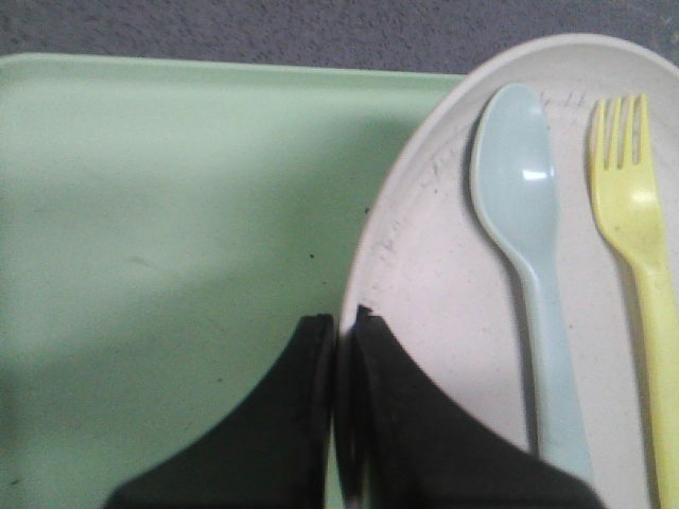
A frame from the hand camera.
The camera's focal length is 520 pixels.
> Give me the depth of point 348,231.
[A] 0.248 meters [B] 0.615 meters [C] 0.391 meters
[A] 0.248 meters
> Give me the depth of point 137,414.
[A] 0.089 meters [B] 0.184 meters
[B] 0.184 meters
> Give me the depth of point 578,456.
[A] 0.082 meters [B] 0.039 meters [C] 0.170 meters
[C] 0.170 meters
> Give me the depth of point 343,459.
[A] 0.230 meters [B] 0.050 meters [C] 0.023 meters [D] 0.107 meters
[D] 0.107 meters
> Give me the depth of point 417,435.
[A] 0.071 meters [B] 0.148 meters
[A] 0.071 meters
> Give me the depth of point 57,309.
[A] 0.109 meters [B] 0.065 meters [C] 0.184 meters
[C] 0.184 meters
